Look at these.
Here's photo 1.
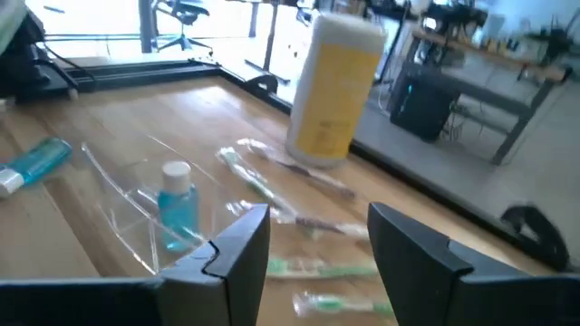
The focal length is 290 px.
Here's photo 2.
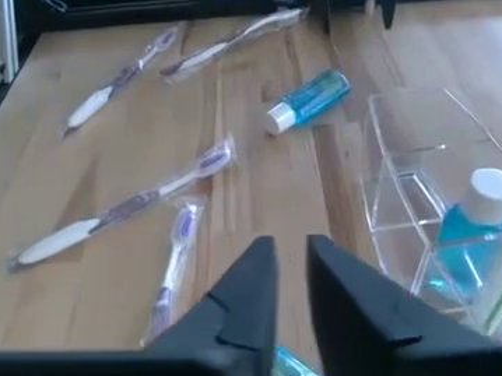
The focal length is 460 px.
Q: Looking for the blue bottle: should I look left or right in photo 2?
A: Right
